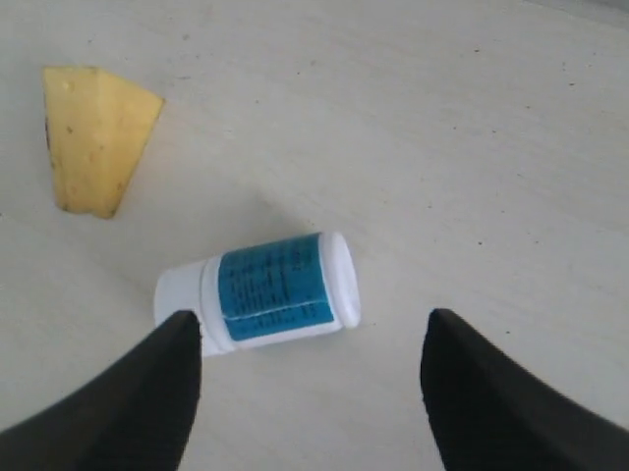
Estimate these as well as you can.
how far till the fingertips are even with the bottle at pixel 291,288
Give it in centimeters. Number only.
4.6
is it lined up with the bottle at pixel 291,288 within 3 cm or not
yes
